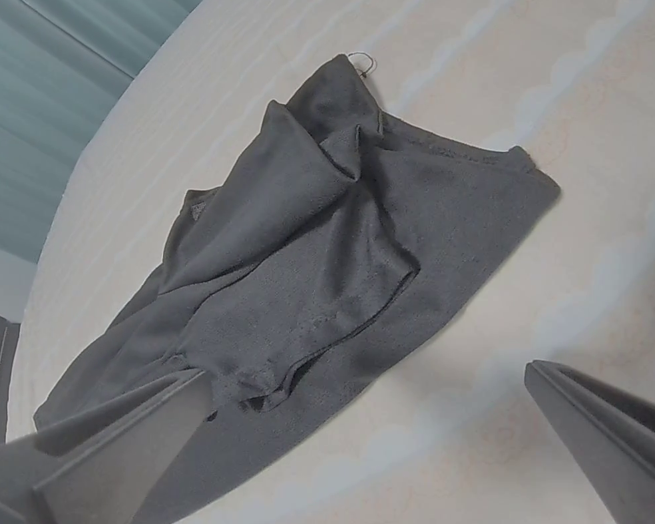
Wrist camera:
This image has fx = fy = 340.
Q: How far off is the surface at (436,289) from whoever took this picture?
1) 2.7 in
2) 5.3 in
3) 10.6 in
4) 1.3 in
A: 2
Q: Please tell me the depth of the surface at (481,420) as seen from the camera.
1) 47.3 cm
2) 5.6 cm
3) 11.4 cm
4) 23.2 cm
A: 3
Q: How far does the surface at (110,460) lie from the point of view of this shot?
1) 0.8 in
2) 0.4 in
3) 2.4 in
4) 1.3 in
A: 3
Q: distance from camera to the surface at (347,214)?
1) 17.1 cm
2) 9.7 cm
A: 1
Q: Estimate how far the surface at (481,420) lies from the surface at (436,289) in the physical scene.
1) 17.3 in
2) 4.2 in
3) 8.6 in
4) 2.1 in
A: 4
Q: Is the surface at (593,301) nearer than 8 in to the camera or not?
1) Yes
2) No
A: 1
